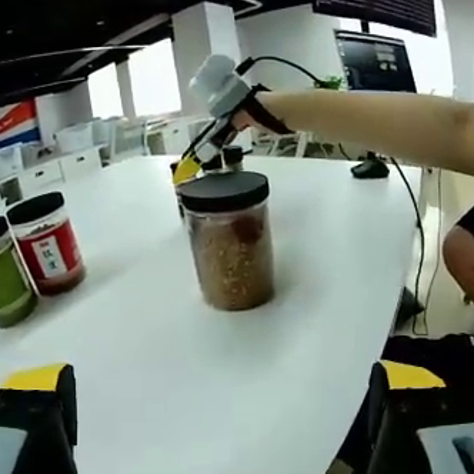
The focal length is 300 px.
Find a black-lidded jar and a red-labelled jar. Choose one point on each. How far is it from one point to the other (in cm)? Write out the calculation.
Black-lidded jar: at (226, 204), depth ≈ 25.5 cm
Red-labelled jar: at (42, 226), depth ≈ 32.5 cm
Offset in the image plane ≈ 22.5 cm
Depth offset = 32.5 - 25.5 = 7.0 cm
Distance = sqrt(offset in the image plane^2 + depth offset^2) = sqrt(22.5^2 + 7.0^2) = 23.6 cm
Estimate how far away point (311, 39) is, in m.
4.070
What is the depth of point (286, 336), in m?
0.255
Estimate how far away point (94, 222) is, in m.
0.609
